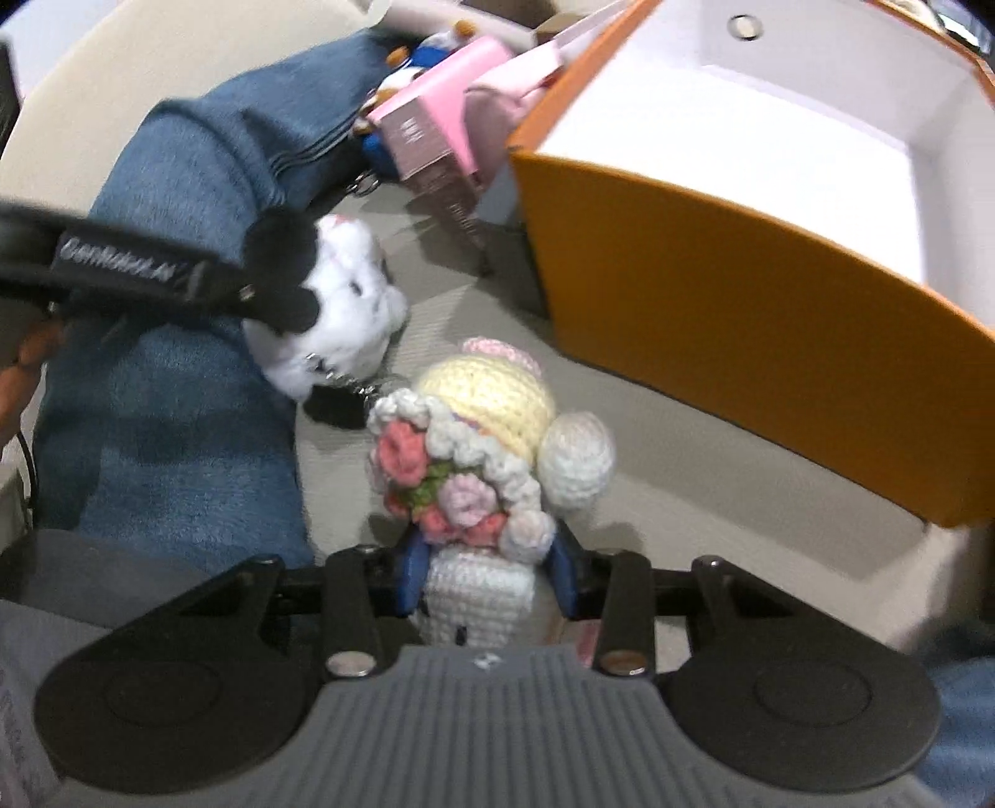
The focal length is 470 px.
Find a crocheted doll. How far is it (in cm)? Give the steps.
Location: (474, 459)
Opposite edges: (376, 441), (553, 540)
Span in the image = sqrt((553 - 376)^2 + (540 - 441)^2) = 203 px
Physical span: about 5.4 cm
Depth = focal length * physical span / span in the image = 470 * 5.4 / 203 = 12.5 cm
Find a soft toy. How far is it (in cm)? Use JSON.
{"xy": [333, 257], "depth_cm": 18.8}
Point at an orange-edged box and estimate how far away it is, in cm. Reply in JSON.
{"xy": [731, 237], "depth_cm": 10.3}
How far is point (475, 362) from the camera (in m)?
0.132
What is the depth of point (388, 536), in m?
0.212
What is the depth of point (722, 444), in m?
0.183
